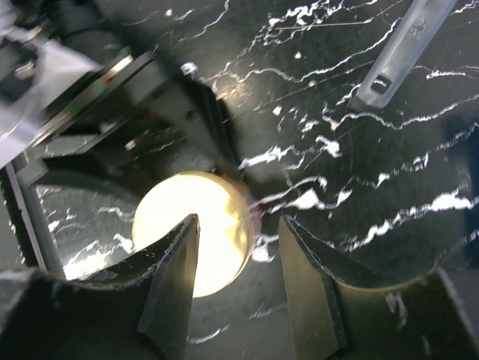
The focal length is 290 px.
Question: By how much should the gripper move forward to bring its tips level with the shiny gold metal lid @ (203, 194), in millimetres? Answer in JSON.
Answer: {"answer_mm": 38}

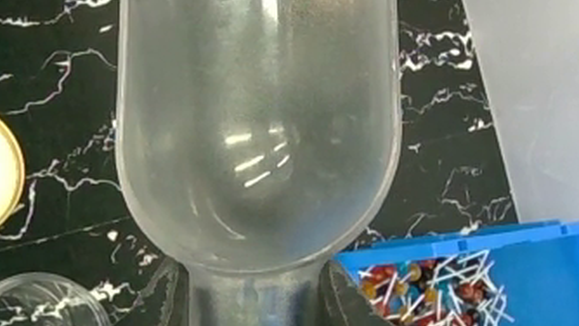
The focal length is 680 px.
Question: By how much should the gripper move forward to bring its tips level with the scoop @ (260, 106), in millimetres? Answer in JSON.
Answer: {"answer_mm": 23}

